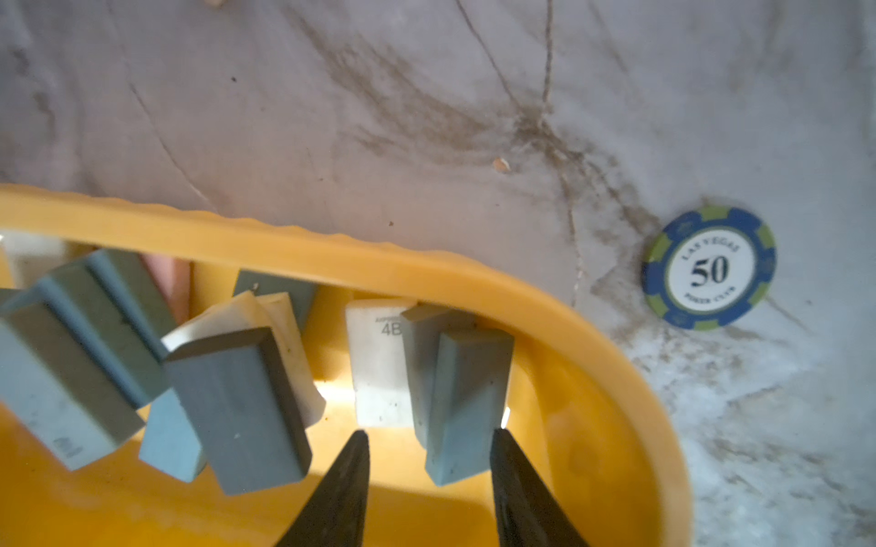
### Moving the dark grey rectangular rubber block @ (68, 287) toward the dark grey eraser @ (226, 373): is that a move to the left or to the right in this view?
right

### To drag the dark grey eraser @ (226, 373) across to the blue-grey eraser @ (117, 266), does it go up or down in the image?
up

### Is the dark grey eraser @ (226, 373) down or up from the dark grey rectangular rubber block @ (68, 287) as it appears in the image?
down

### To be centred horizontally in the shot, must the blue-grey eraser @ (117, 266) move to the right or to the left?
right

